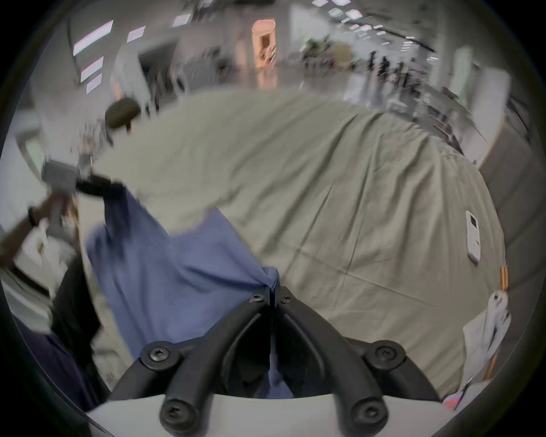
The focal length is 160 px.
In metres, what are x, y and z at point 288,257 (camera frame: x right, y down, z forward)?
(0.023, 0.058, 0.235)

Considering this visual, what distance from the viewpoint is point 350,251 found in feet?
0.74

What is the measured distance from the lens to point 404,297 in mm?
170

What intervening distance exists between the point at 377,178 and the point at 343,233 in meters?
0.17

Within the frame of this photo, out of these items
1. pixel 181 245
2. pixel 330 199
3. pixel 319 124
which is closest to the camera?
pixel 181 245

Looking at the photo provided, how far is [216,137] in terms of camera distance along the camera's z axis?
46.7cm

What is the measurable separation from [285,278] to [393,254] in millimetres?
178

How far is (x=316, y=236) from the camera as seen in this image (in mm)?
248

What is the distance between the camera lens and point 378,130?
42.8 centimetres

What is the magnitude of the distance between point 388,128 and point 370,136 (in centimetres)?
15.8

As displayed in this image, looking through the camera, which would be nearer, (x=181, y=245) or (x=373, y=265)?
(x=373, y=265)

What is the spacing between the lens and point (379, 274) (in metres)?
0.20

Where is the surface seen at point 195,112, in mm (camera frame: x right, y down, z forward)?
(-444, -603, 720)

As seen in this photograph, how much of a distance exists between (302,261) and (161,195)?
37.1cm

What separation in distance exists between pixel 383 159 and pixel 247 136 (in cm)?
38.7

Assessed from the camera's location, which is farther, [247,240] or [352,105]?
[352,105]

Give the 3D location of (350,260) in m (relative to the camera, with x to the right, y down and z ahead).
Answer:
(0.115, 0.063, 0.219)

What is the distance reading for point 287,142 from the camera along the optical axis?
40.0cm

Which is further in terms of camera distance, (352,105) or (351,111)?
(352,105)

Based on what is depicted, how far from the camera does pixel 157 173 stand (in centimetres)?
40.6

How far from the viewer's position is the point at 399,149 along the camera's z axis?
1.186 ft

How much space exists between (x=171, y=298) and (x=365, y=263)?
0.998ft

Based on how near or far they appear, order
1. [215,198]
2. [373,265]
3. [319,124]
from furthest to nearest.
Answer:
[319,124] → [215,198] → [373,265]
